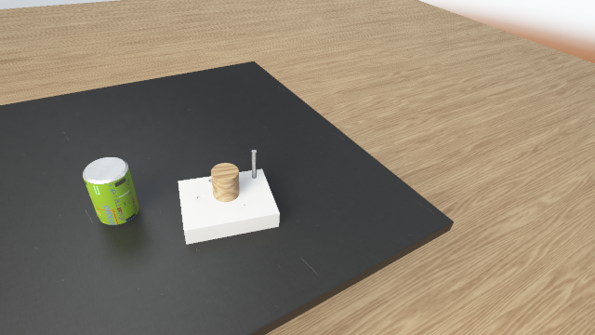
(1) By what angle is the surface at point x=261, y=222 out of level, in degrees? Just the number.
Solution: 90
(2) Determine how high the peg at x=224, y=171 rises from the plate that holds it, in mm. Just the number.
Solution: 56
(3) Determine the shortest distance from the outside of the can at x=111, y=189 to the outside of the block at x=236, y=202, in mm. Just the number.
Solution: 79
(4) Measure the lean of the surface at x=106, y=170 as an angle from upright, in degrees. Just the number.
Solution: 90
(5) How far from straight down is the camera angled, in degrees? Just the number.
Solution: 52
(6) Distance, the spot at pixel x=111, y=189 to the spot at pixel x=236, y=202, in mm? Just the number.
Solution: 220
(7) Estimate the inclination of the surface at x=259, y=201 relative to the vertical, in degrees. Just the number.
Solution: 90
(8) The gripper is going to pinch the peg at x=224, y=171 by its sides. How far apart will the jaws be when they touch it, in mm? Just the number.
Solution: 51
